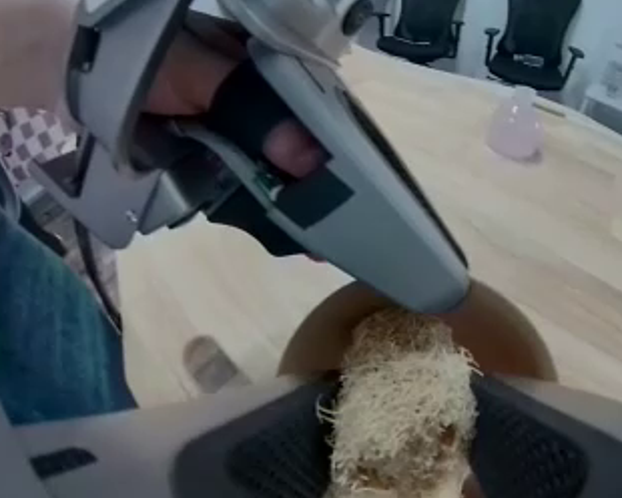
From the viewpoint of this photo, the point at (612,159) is 30 cm away.
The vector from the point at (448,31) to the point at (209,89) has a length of 254 cm.
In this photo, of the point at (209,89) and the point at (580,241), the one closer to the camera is the point at (209,89).
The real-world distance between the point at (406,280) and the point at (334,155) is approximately 5 cm.
